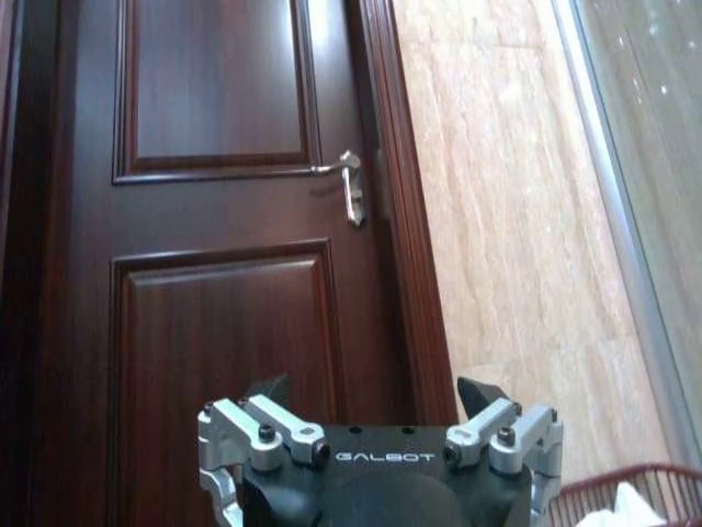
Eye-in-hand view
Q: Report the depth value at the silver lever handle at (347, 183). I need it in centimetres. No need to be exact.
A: The distance from the camera to the silver lever handle at (347, 183) is 82 cm.
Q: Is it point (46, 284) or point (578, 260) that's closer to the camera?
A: In this photo, of point (46, 284) and point (578, 260), the one closer to the camera is point (46, 284).
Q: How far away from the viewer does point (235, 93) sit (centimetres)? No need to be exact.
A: In camera coordinates, point (235, 93) has a depth of 82 cm.
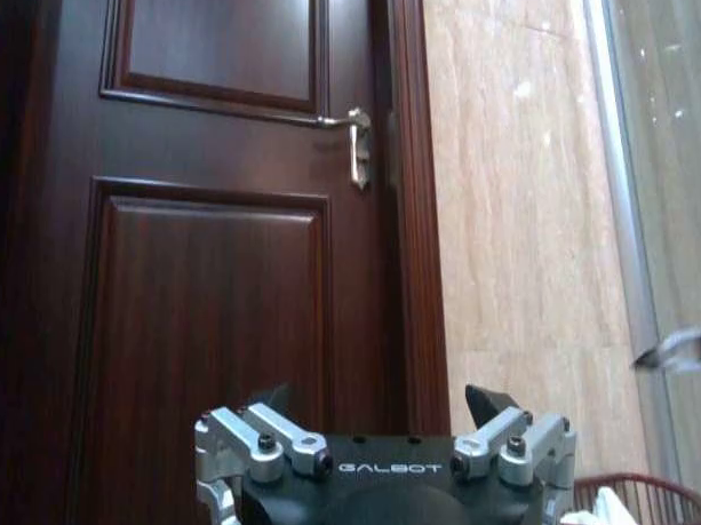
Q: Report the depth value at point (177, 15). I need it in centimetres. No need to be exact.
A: The distance from the camera to point (177, 15) is 76 cm.
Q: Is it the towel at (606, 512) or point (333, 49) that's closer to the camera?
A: In this photo, of the towel at (606, 512) and point (333, 49), the one closer to the camera is the towel at (606, 512).
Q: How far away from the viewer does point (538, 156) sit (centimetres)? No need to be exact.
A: In camera coordinates, point (538, 156) has a depth of 82 cm.
